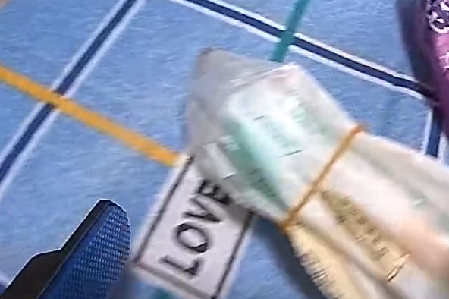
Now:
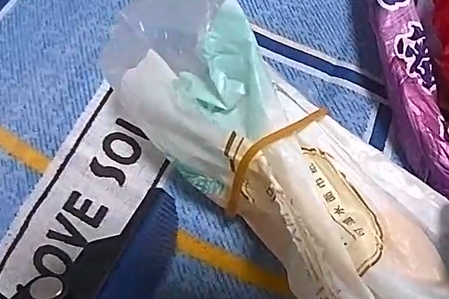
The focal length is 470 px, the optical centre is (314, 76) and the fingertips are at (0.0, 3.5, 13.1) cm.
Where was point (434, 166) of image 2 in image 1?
out of view
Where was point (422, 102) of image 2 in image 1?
out of view
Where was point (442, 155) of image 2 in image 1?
out of view
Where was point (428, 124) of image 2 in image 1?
out of view
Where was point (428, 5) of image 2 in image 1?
out of view
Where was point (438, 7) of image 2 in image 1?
out of view
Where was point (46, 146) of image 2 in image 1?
[174, 144]
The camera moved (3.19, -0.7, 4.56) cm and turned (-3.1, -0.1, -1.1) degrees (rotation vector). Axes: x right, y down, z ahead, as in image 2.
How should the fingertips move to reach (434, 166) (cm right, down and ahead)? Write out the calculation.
In image 1: out of view, so can't triangulate
Depth ~ 14.0 cm
Right of the camera ~ 3.7 cm
Down from the camera ~ 2.8 cm
From the fingertips = (right, down, depth) - fingertips = (3.7, 2.8, 14.0) - (0.0, 3.5, 13.1) = (3.7, -0.7, 0.9) cm
Between the fingers? maybe
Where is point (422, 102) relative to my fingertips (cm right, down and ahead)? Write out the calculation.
In image 1: out of view, so can't triangulate
Depth ~ 14.8 cm
Right of the camera = (x - centre x) * depth / focal length = (422 - 314) * 14.8 / 470 = 3.4 cm
Down from the camera = (y - centre y) * depth / focal length = (102 - 76) * 14.8 / 470 = 0.8 cm
From the fingertips = (right, down, depth) - fingertips = (3.4, 0.8, 14.8) - (0.0, 3.5, 13.1) = (3.4, -2.7, 1.7) cm
Between the fingers? no
